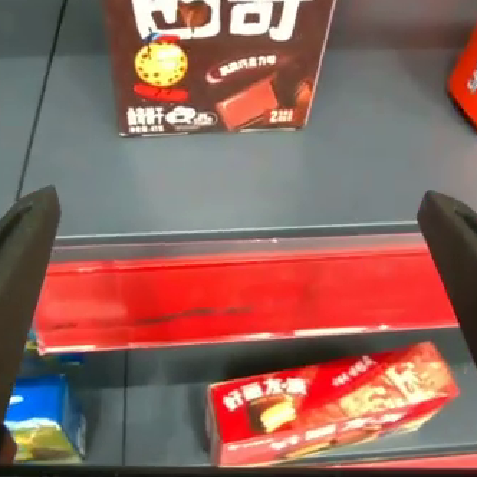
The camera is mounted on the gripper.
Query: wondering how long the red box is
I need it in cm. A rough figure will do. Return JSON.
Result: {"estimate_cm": 24}
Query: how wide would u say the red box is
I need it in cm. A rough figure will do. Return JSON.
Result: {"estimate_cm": 9}
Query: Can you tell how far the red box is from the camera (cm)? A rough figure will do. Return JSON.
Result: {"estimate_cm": 43}
